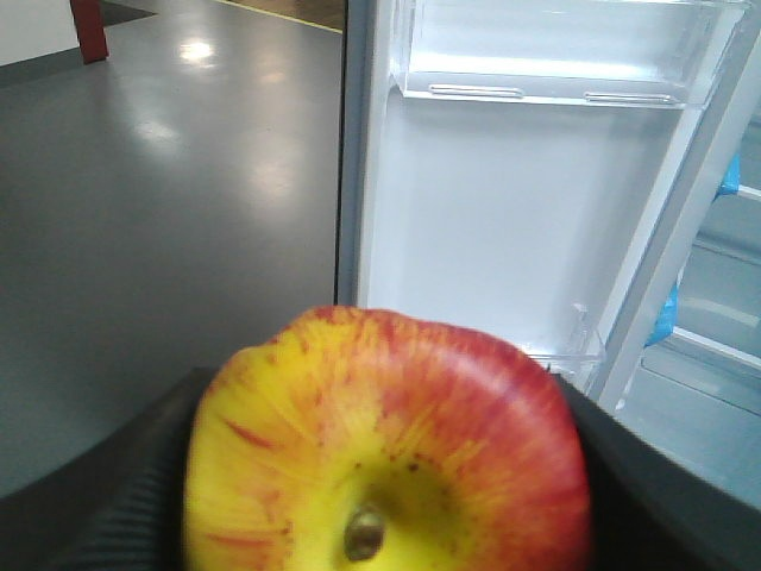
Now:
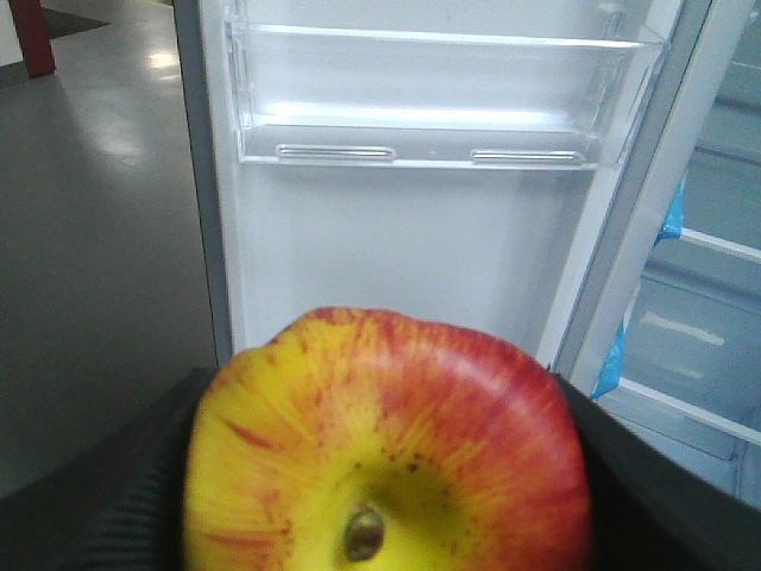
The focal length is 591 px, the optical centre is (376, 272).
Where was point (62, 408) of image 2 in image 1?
[136, 363]
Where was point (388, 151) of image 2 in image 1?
[518, 92]
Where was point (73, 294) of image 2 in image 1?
[137, 263]
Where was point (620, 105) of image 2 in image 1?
[706, 58]
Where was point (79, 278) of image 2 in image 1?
[141, 250]
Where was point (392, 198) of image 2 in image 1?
[502, 140]
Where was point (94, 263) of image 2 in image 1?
[154, 236]
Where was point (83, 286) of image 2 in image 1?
[146, 256]
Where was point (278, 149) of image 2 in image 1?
[430, 87]
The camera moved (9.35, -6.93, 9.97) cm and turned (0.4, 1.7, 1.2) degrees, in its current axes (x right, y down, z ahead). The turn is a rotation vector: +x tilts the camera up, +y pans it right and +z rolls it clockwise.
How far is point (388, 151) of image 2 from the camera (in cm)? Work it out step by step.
In image 1: (518, 92)
Lens distortion: small
Without the rotation = (518, 92) rotated by (-0.4, -1.7, -1.2) degrees = (496, 95)
Shift in x = 496 - 388 = 108 px
Pixels from centre = 496 - 376 = 120 px
Depth = (focal length * move right - pixels from centre * move ahead) / shift = (591 * 9.35 - 120 * 9.97) / 108 = (5525.85 - 1196.4) / 108 = 4329.45 / 108 = 40.1 cm
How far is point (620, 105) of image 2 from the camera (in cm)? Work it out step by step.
In image 1: (706, 58)
Lens distortion: small
Without the rotation = (706, 58) rotated by (-0.4, -1.7, -1.2) degrees = (678, 59)
Shift in x = 678 - 620 = 58 px
Pixels from centre = 678 - 376 = 302 px
Depth = (focal length * move right - pixels from centre * move ahead) / shift = (591 * 9.35 - 302 * 9.97) / 58 = (5525.85 - 3010.94) / 58 = 2514.91 / 58 = 43.4 cm
